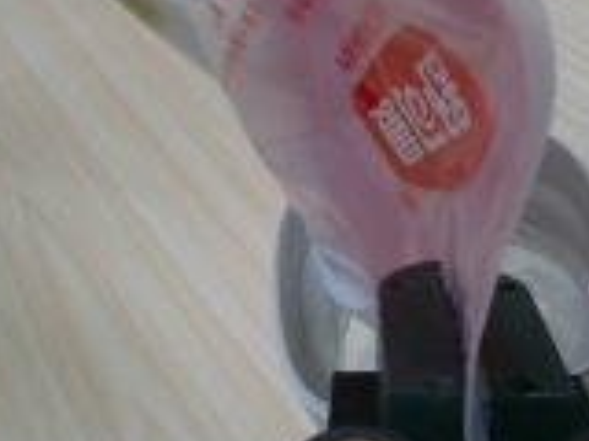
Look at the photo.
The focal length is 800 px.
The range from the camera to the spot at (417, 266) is 12 centimeters.
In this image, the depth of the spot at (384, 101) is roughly 12 centimeters.
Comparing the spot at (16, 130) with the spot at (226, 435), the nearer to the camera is the spot at (226, 435).
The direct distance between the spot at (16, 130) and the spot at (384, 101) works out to 35 centimeters.
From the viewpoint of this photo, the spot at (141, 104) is 41 centimeters away.
